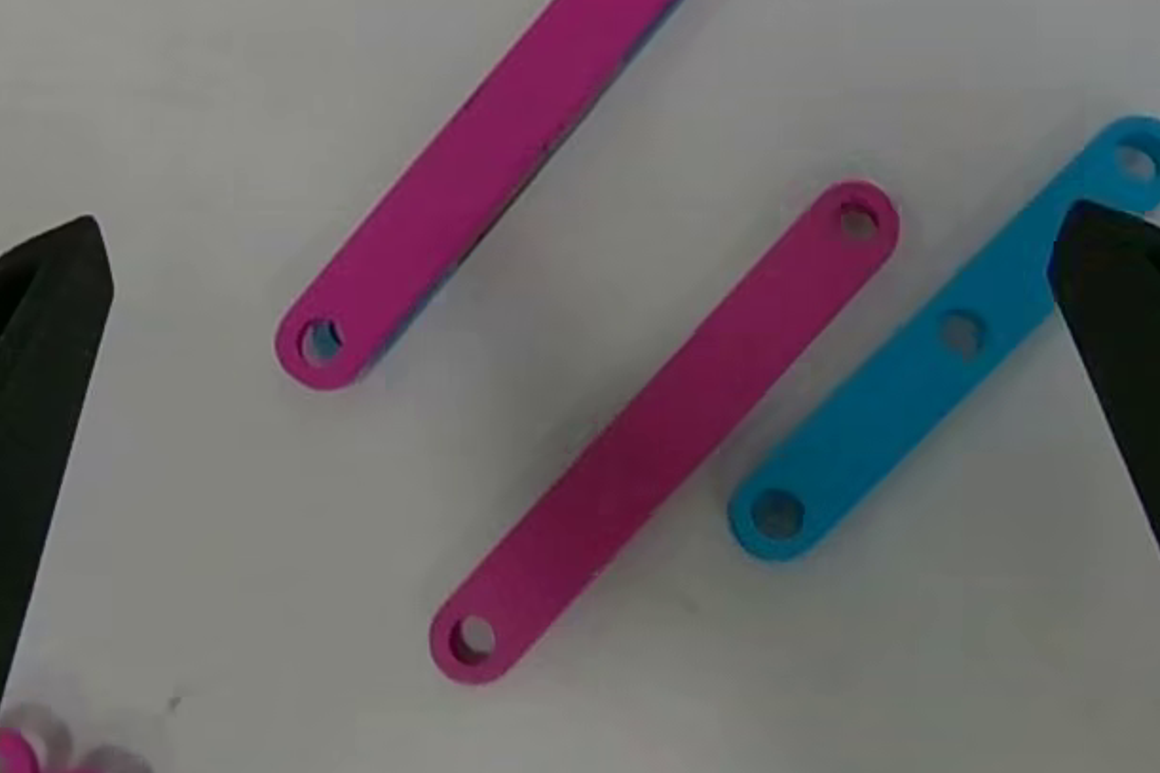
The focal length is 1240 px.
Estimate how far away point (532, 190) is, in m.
0.266
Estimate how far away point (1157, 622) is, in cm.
22.7
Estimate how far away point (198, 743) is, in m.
0.247
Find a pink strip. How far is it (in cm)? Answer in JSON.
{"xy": [557, 549], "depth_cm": 23.7}
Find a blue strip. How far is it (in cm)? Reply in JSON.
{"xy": [971, 327], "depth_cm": 24.3}
